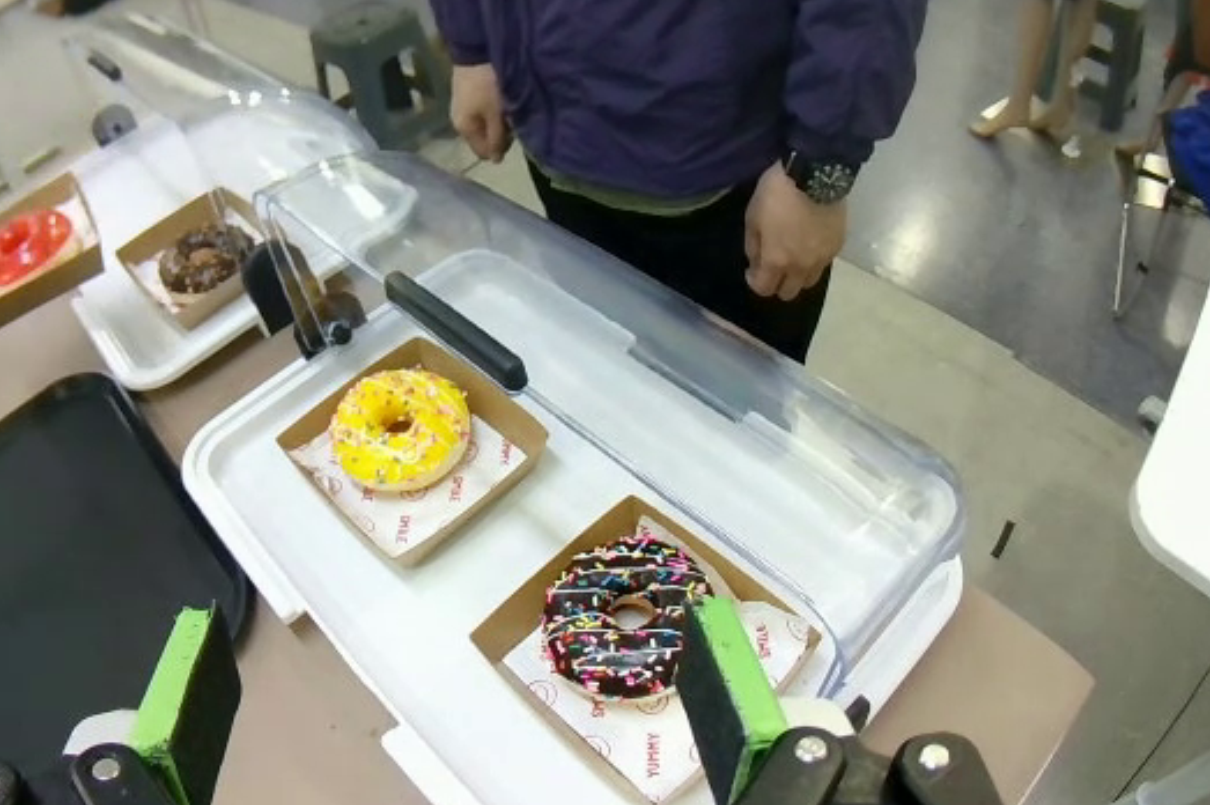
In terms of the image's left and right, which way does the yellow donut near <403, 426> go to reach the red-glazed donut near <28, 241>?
left

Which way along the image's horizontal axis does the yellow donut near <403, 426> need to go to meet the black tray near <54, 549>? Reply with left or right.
left

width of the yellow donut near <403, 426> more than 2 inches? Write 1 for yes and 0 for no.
1

